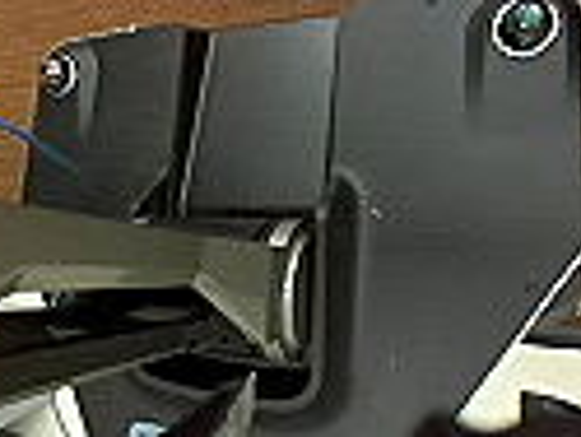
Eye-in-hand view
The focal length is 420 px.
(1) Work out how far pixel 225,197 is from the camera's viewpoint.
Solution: Roughly 484 millimetres.
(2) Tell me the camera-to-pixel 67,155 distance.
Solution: I'd say 547 millimetres.
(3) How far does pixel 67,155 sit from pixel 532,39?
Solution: About 534 millimetres.
